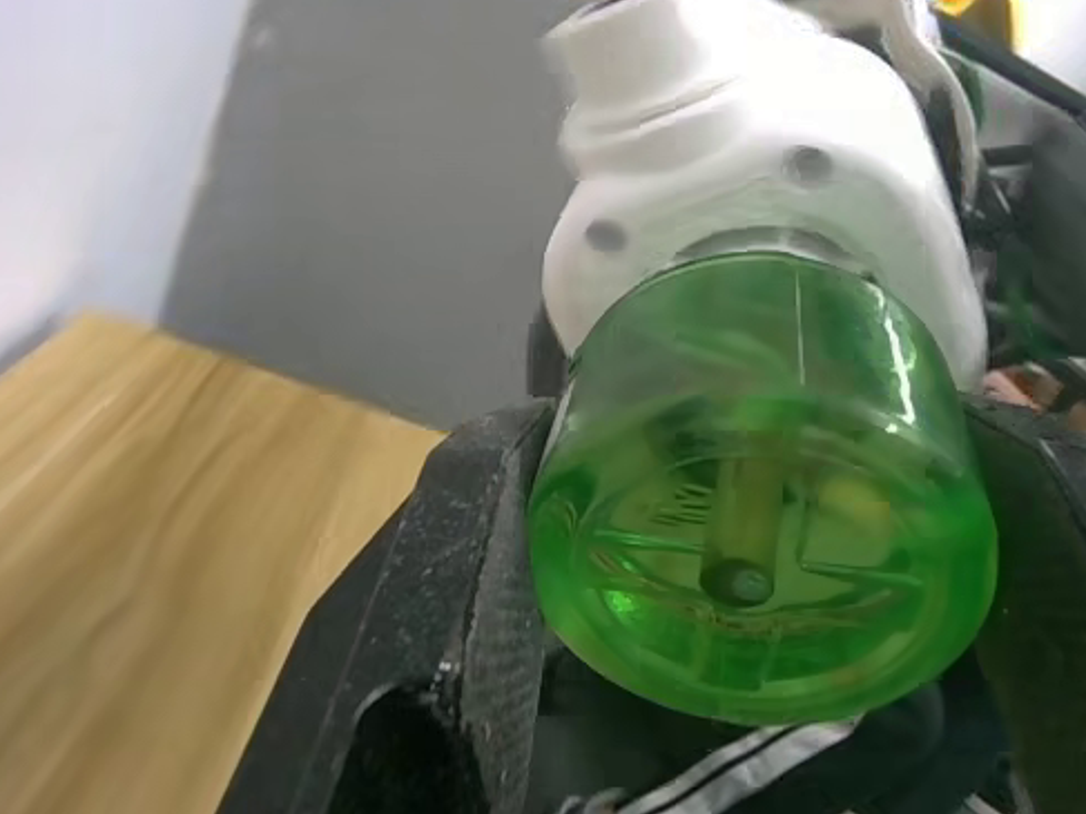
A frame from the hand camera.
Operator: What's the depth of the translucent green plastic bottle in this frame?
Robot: 8.1 cm
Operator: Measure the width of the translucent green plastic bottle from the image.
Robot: 4.0 cm
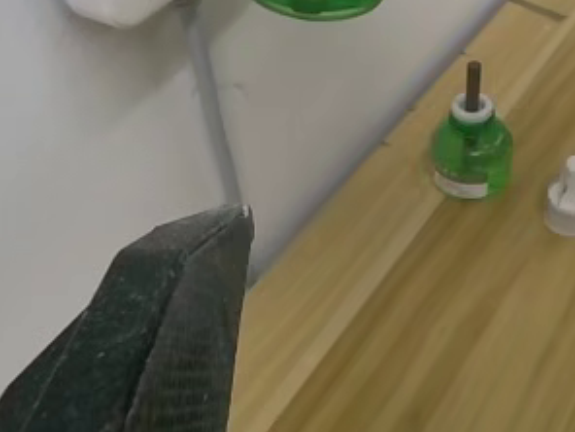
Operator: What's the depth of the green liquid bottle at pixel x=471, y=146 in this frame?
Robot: 38.8 cm
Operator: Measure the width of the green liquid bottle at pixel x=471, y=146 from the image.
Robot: 3.7 cm
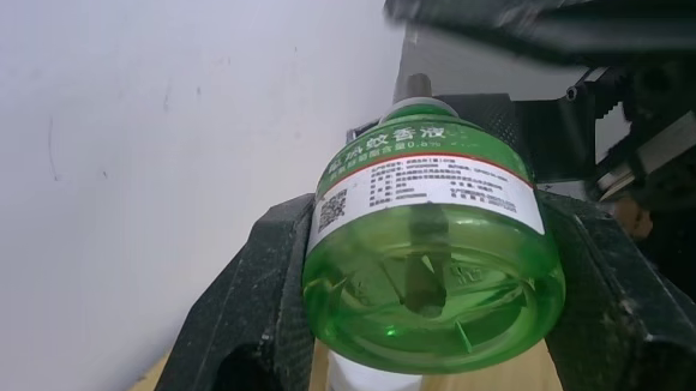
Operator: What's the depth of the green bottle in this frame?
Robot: 7.0 cm
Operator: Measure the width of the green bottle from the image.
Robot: 3.9 cm
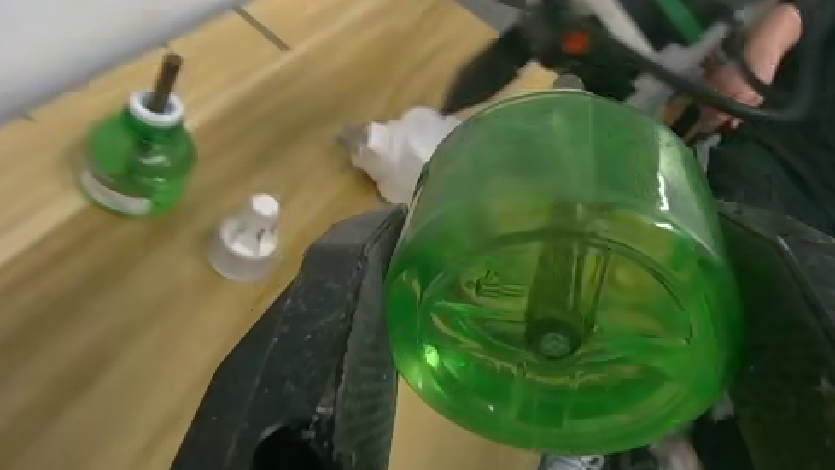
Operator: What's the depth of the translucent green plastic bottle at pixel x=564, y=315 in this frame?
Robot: 8.1 cm
